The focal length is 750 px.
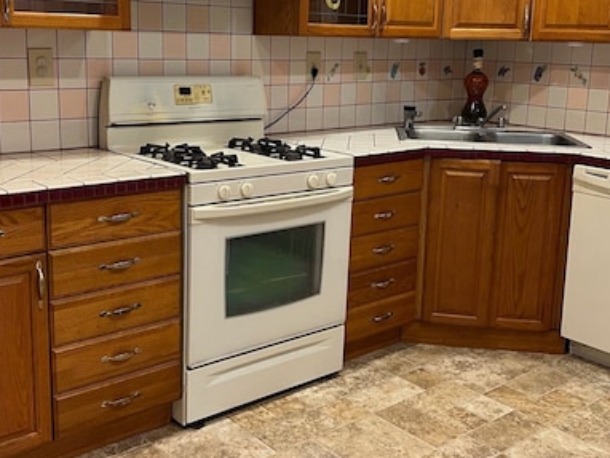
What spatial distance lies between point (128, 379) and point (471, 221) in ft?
5.21

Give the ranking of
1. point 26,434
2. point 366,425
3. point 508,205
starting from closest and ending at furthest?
1. point 26,434
2. point 366,425
3. point 508,205

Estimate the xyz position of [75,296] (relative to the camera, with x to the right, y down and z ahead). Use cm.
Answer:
(-69, 20, 228)

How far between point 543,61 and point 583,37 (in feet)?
1.69

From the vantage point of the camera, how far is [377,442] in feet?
8.51

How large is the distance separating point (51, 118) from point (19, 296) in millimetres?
807

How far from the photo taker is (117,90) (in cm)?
274

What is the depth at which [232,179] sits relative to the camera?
97.8 inches

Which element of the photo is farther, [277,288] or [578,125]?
[578,125]

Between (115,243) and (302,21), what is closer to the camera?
(115,243)

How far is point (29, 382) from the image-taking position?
2242 millimetres

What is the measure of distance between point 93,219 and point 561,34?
2230 millimetres

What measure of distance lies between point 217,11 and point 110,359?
1.48 m

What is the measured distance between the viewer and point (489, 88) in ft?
13.2

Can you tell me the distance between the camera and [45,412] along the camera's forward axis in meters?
2.30

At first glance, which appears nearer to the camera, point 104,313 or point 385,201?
point 104,313

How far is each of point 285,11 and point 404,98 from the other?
1.03 metres

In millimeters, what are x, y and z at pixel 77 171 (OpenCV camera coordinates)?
(-721, -183, 2372)

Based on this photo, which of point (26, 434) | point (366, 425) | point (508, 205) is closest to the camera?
point (26, 434)

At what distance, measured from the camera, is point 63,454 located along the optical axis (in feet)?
8.00

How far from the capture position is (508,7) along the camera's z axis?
11.1ft

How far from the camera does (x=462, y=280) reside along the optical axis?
331 centimetres

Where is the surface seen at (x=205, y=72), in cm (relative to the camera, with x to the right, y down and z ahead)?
(-41, -65, 307)
